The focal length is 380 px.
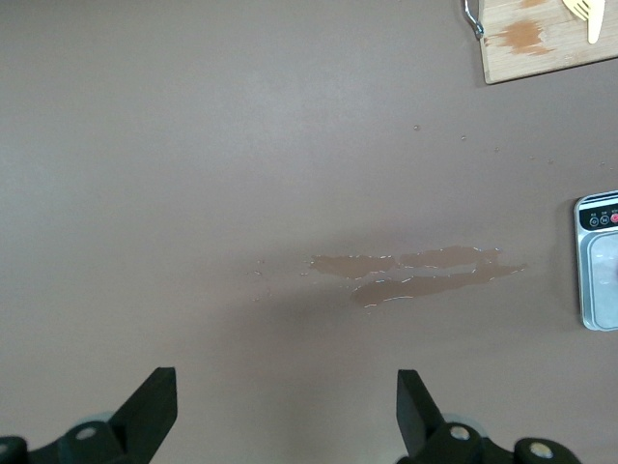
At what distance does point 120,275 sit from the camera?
564 millimetres

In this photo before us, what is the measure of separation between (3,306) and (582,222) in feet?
2.861

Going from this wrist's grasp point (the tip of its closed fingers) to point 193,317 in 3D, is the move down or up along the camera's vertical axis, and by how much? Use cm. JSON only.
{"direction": "down", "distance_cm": 6.3}

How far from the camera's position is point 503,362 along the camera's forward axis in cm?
58.5

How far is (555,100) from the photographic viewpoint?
1.681ft

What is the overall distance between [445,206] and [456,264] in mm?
89

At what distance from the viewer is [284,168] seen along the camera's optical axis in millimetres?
533

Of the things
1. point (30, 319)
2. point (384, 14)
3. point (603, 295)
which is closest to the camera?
point (384, 14)

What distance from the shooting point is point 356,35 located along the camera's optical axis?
499mm

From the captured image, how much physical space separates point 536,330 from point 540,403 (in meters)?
0.127

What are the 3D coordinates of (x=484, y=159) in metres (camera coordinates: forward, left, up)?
(0.528, -0.244, 0.109)

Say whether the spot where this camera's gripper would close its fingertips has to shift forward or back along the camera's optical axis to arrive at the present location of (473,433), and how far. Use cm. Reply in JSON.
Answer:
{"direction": "back", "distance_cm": 6.1}

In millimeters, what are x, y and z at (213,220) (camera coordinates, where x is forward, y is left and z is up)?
(548, 144, 22)

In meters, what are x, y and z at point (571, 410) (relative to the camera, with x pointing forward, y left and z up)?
(0.598, -0.418, -0.281)

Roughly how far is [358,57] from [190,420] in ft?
2.012

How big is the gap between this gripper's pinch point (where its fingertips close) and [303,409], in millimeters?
490

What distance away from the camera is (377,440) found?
2.009ft

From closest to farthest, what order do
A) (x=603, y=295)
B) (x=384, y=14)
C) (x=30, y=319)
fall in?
(x=384, y=14) → (x=603, y=295) → (x=30, y=319)

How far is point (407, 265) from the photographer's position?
1.831 ft

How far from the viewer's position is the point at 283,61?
506mm

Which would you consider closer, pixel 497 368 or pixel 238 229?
pixel 238 229

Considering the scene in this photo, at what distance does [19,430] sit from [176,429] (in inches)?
10.16

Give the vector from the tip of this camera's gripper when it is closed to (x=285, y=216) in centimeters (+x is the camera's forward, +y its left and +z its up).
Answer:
(38.2, 2.8, 9.2)

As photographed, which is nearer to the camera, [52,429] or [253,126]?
[253,126]

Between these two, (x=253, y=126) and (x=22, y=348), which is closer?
(x=253, y=126)

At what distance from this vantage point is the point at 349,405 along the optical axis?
602mm

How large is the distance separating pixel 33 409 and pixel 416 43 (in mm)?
814
